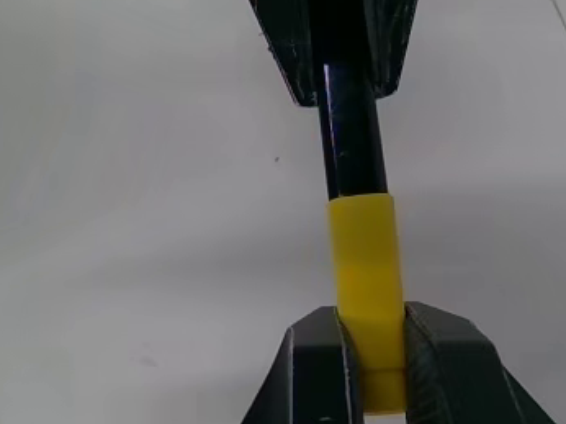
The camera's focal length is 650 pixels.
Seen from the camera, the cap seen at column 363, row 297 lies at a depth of 0.09 meters.
